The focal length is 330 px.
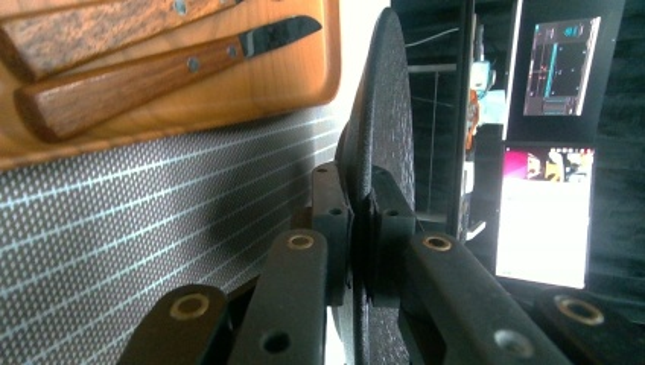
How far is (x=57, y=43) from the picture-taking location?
0.096 meters

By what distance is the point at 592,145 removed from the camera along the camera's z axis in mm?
1371

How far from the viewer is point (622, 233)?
1657 millimetres

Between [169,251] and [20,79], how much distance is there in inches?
3.36

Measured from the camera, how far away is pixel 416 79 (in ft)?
5.386

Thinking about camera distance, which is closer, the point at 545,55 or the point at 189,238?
the point at 189,238

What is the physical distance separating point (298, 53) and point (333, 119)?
0.264ft

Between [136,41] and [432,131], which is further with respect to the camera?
[432,131]

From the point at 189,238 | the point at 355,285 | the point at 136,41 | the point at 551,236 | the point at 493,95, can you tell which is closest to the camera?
the point at 355,285

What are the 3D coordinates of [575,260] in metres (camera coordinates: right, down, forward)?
(1.132, 0.350, 1.460)

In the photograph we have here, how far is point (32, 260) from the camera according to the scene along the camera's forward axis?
104 millimetres

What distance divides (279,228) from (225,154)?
2.96 inches

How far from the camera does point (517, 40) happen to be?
1363 millimetres

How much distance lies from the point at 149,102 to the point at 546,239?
1.763 m

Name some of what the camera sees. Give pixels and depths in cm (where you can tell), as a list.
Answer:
- plate (381, 114)
- placemat (114, 221): 12.7 cm

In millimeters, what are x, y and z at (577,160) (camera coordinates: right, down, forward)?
(1092, -94, 1400)

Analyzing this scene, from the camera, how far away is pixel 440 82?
1601 mm

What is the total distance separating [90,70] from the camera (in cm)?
10.5
